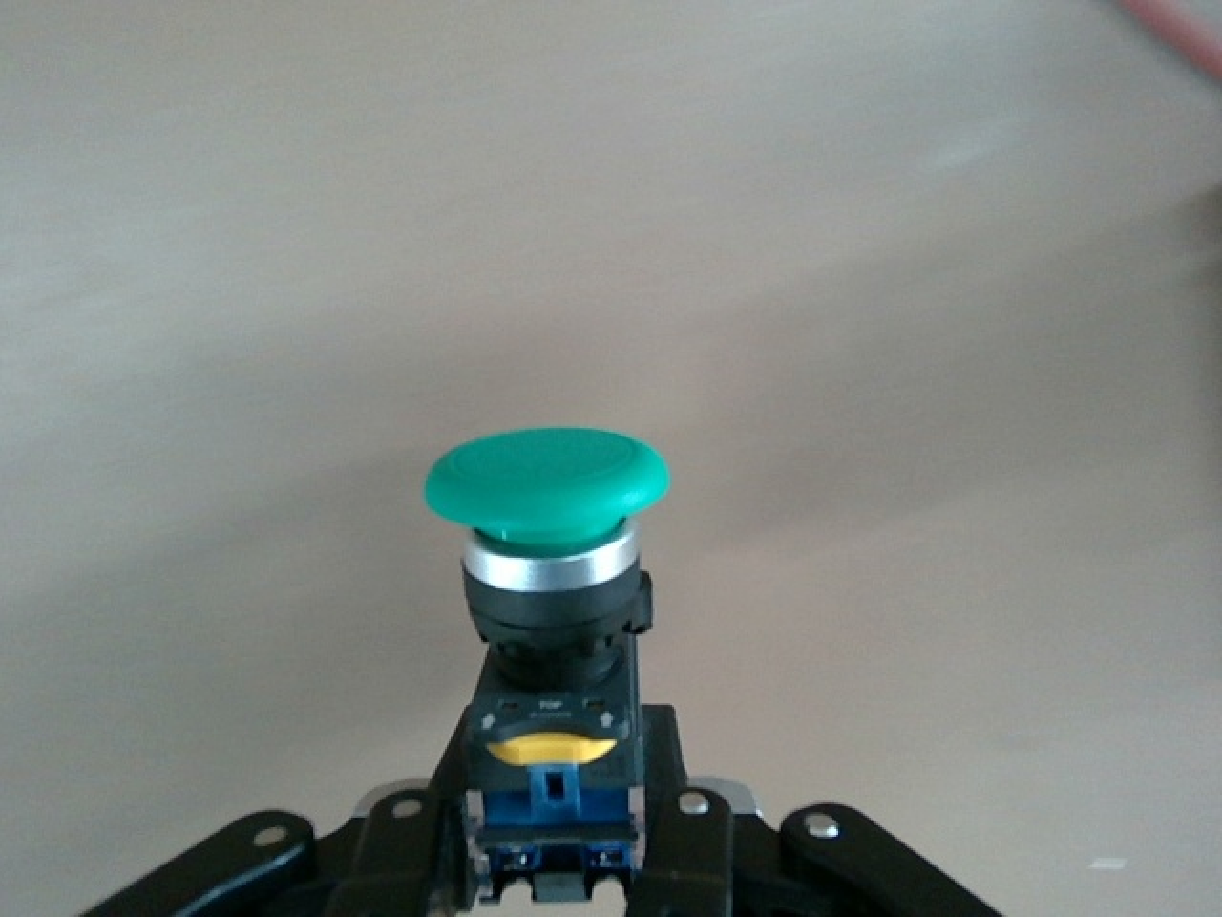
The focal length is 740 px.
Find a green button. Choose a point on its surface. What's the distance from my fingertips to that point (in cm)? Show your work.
Where the fingertips would meet: at (570, 746), depth ~ 16.4 cm
Green button: at (548, 488), depth ~ 11.2 cm
Forward = object depth - fingertip depth = 11.2 - 16.4 = -5.2 cm
Right of the fingertips ~ 0.0 cm
Down from the fingertips ~ -5.9 cm
Distance = sqrt(forward**2 + right**2 + down**2) = sqrt((-5.2)**2 + 0.0**2 + (-5.9)**2) = 7.9 cm
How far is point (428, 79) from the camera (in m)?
0.199
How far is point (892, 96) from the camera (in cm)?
20.7
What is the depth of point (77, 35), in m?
0.190
